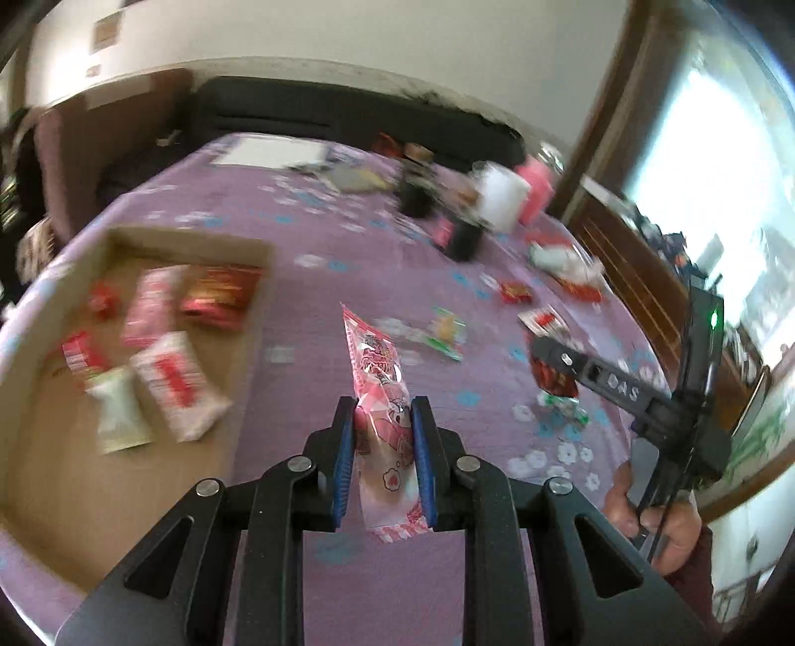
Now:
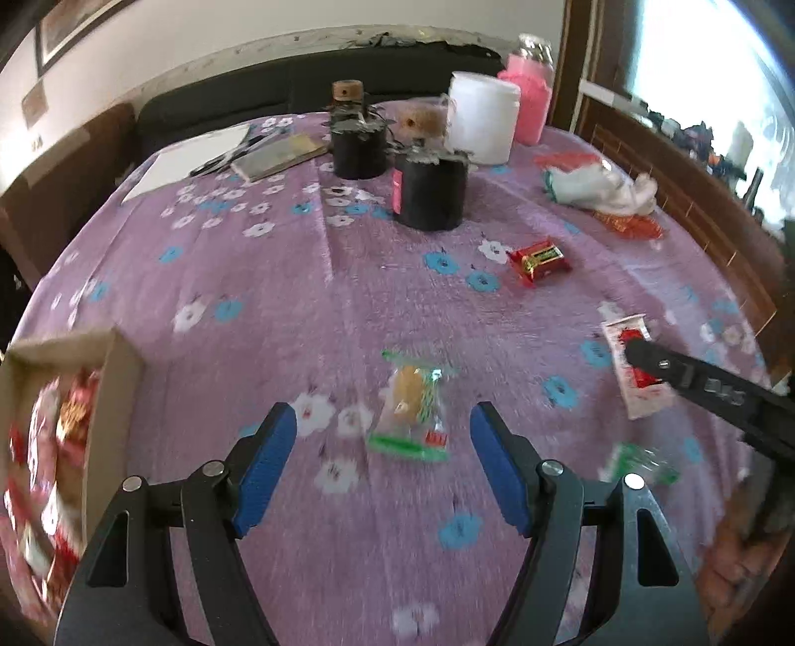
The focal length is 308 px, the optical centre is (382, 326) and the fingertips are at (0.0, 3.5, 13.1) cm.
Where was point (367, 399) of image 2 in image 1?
[423, 327]
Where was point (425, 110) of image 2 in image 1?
[475, 193]
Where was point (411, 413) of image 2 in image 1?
[447, 335]
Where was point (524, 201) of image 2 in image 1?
[513, 259]
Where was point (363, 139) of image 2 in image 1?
[426, 194]
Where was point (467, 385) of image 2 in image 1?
[472, 336]
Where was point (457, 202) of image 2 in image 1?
[474, 249]
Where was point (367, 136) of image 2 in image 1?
[429, 193]
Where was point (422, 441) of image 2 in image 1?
[451, 348]
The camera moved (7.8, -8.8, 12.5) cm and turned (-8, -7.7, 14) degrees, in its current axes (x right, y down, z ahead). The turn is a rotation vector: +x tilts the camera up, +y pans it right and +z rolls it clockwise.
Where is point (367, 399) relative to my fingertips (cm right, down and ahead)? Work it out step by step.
In image 1: (423, 327)
Lens distortion: small
Without the rotation = (423, 327) rotated by (8, 7.7, -14) degrees = (460, 268)
Shift in y = 268 - 399 = -131 px
Pixels from centre = 268 - 326 = -58 px
Depth = (focal length * move down - pixels from centre * move ahead) / shift = (308 * (-8.8) - (-58) * 12.5) / (-131) = (-2710.4 - (-725)) / (-131) = -1985.4 / (-131) = 15.2 cm
Right of the camera = (x - centre x) * depth / focal length = (367 - 382) * 15.2 / 308 = -0.7 cm
Down from the camera = (y - centre y) * depth / focal length = (399 - 326) * 15.2 / 308 = 3.6 cm
From the fingertips = (right, down, depth) - fingertips = (-0.7, 3.6, 15.2) - (0.0, 3.5, 13.1) = (-0.7, 0.1, 2.1) cm
Is that point where the fingertips would close? no
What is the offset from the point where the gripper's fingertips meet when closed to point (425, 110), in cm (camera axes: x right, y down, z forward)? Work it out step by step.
In image 1: (475, 193)
Lens distortion: noticeable, but triangulation still works here
Without the rotation = (475, 193) rotated by (8, 7.7, -14) degrees = (486, 104)
Shift in x = 486 - 425 = 61 px
Pixels from centre = 486 - 382 = 104 px
Depth = (focal length * move right - pixels from centre * move ahead) / shift = (308 * 7.8 - 104 * 12.5) / 61 = (2402.4 - 1300) / 61 = 1102.4 / 61 = 18.1 cm
Right of the camera ~ 3.1 cm
Down from the camera ~ -15.7 cm
From the fingertips = (right, down, depth) - fingertips = (3.1, -15.7, 18.1) - (0.0, 3.5, 13.1) = (3.1, -19.2, 5.0) cm
Is that point where the fingertips would close? no
